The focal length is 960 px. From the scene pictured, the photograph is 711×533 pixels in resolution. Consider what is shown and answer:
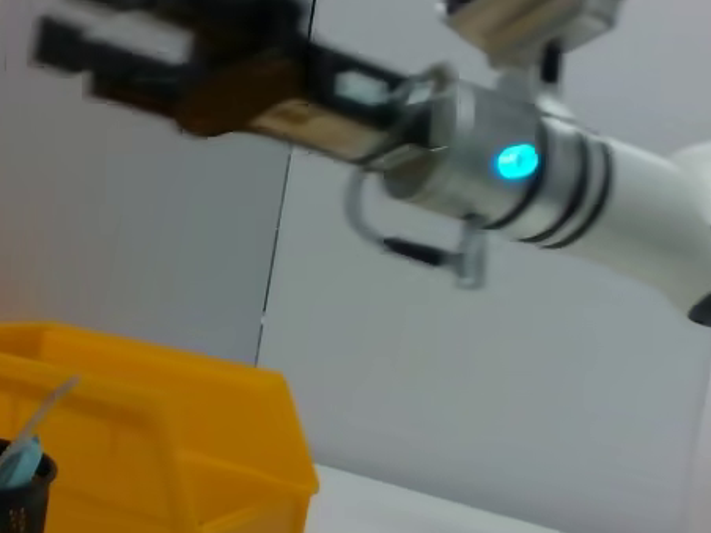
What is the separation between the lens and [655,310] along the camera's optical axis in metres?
0.793

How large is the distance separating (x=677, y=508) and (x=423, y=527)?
21.1 cm

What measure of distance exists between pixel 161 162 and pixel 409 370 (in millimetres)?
294

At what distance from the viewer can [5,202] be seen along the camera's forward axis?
57.3 cm

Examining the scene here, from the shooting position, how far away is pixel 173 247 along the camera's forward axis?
74.5 cm

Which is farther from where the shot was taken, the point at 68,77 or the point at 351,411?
the point at 351,411

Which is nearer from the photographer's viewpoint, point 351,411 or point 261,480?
point 261,480

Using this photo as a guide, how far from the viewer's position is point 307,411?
0.882 meters

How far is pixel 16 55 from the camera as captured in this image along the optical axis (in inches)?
22.23

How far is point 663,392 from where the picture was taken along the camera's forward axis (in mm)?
788

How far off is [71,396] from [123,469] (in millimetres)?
44

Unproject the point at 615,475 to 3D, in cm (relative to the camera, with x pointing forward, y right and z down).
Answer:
(79.7, 21.1, 17.1)

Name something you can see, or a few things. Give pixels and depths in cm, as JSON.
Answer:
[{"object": "yellow trash can", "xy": [120, 485], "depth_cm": 44.9}]

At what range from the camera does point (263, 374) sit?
1.845 feet

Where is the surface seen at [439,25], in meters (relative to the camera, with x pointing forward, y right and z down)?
(0.855, 0.073, -0.212)

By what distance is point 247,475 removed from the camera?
0.556 m

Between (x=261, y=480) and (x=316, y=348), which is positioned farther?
(x=316, y=348)

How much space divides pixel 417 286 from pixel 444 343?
5.5cm
